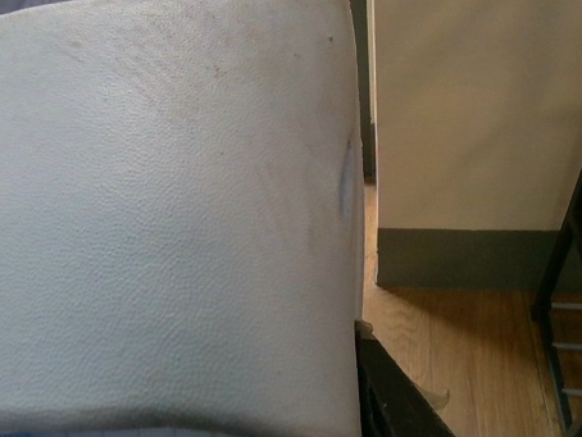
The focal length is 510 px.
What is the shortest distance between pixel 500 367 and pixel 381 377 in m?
0.604

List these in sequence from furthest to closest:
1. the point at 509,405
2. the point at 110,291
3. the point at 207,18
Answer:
the point at 509,405, the point at 207,18, the point at 110,291

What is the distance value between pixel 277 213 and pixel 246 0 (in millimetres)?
39

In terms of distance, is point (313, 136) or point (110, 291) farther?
point (313, 136)

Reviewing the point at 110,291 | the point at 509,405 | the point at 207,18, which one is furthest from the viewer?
the point at 509,405

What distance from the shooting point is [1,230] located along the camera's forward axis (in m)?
0.068

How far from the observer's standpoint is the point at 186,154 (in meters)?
0.072

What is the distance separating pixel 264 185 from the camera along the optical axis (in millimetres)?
74

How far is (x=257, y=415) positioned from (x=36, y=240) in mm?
36

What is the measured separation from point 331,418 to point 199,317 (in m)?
0.022

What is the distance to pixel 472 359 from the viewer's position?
2.038ft

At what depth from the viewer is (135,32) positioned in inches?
3.17

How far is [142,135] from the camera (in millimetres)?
73

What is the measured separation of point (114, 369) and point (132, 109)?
0.037 metres

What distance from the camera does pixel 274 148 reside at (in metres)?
0.078

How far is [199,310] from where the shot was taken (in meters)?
0.063

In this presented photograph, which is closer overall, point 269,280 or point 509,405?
point 269,280

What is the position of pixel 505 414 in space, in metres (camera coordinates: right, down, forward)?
(0.241, 0.220, 0.568)

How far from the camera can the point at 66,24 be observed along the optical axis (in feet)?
0.270

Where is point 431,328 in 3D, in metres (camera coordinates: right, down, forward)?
(0.182, 0.143, 0.661)

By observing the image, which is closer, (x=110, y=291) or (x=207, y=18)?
(x=110, y=291)

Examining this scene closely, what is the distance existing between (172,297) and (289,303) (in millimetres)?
16

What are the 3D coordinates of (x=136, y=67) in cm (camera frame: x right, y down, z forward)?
(-2.4, -2.3, 7.8)
